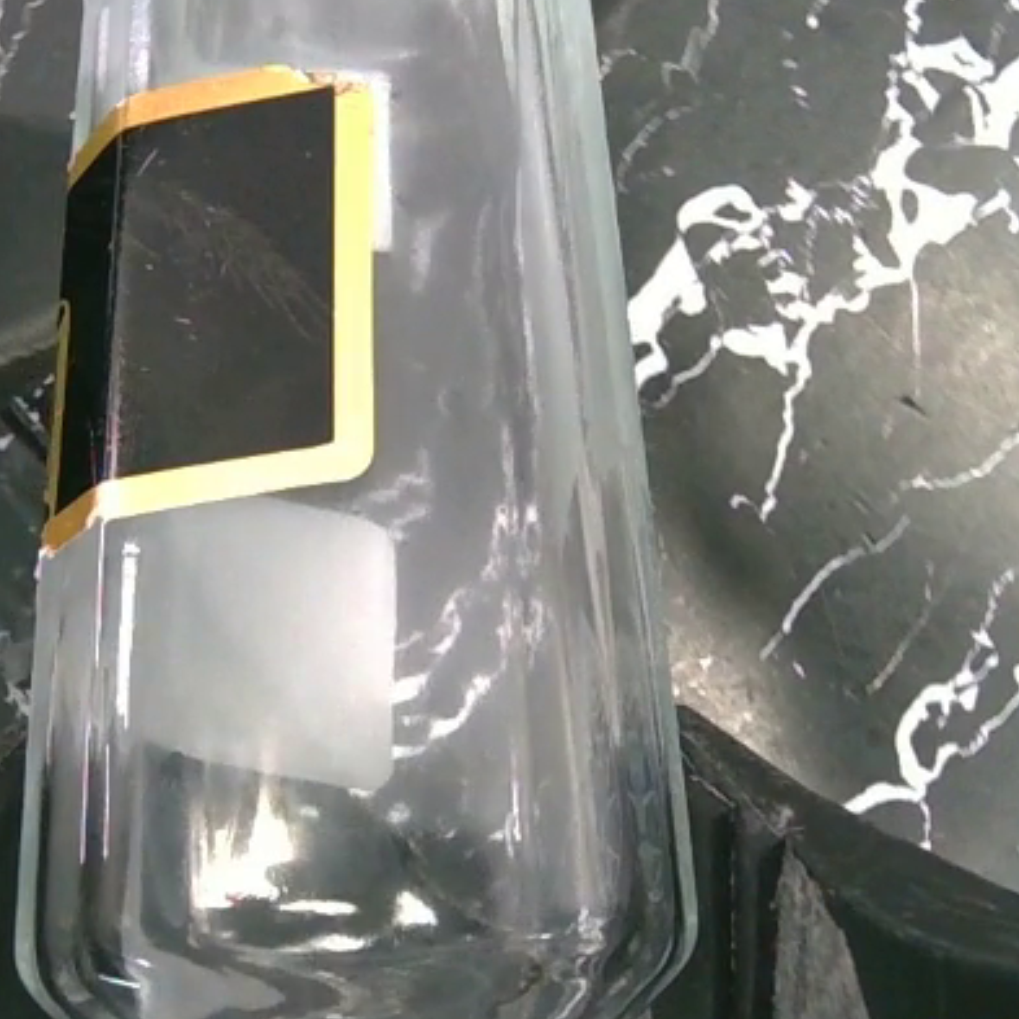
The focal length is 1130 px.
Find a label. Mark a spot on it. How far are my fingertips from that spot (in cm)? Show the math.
Where the fingertips would meet: pixel (372, 726), depth: about 14.9 cm
Label: pixel (221, 203), depth: about 12.1 cm
Ahead = object depth - fingertip depth = 12.1 - 14.9 = -2.8 cm
Right of the fingertips: about -1.5 cm
Down from the fingertips: about -6.0 cm
Straight-line distance = sqrt(ahead^2 + right^2 + down^2) = sqrt((-2.8)^2 + (-1.5)^2 + (-6.0)^2) = 6.8 cm
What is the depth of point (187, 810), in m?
0.10
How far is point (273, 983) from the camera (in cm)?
9.7
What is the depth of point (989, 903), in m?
0.08
